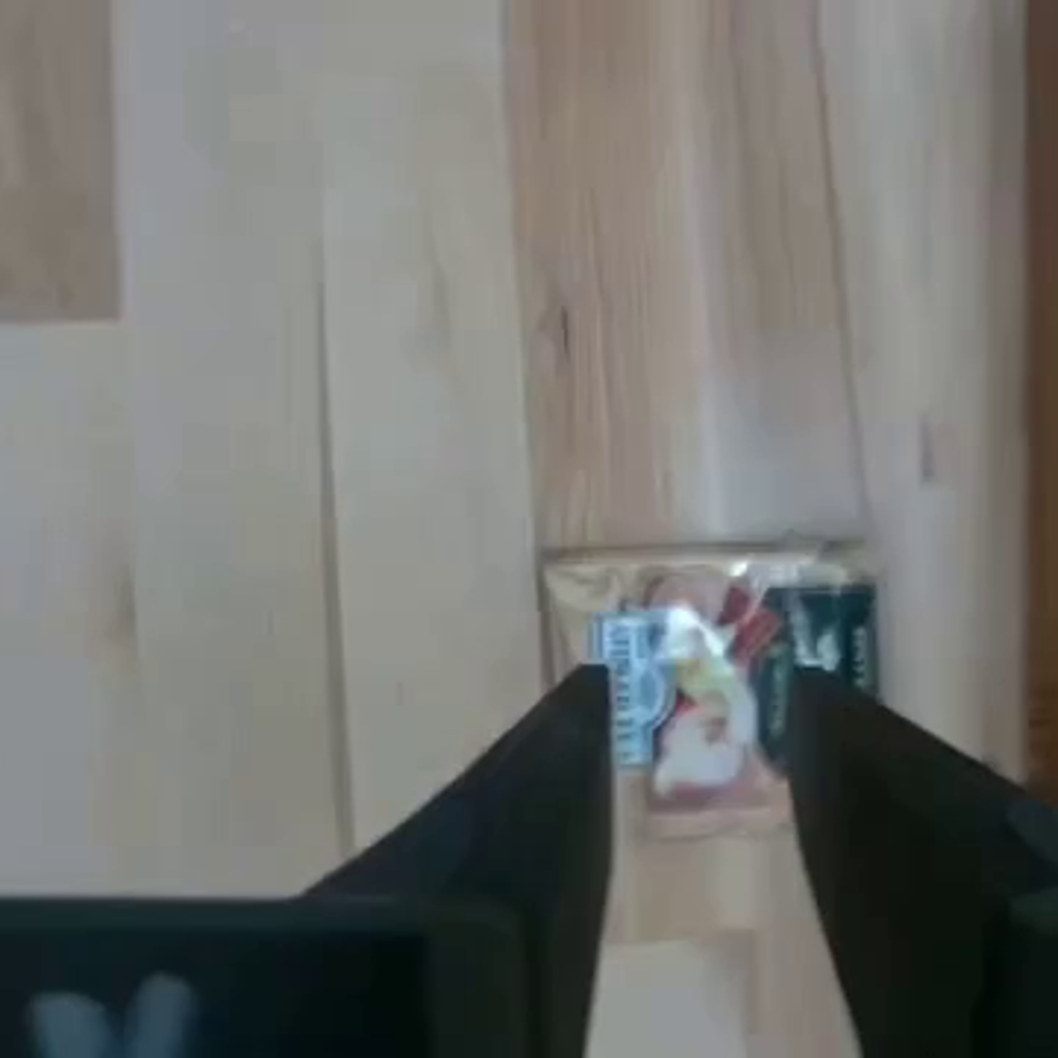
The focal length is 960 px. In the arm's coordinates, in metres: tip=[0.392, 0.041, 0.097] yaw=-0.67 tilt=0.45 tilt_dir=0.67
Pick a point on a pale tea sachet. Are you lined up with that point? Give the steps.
Pale tea sachet: at (712, 636)
Going straight down, the gripper lands at: (603, 656)
Gap right in the image ≈ 0.023 m
Gap up in the image ≈ 0.004 m
Image right, in the arm's axes = (cos(yaw), sin(yaw)) = (cos(-0.67), sin(-0.67)) = (0.784, -0.621)
Image up, in the arm's axes = (-sin(yaw), cos(yaw)) = (0.621, 0.784)
Move = gap right × image right + gap up × image up = 0.023 × (0.784, -0.621) + 0.004 × (0.621, 0.784) = (0.021, -0.011) m
Goal = tip + move = (0.392, 0.041) + (0.021, -0.011) = (0.413, 0.030) m
Distance to move = √(0.021² + (-0.011)²) = 0.024 m
Lined up (within 0.02 m)? 0.024 ≥ 0.02, so no
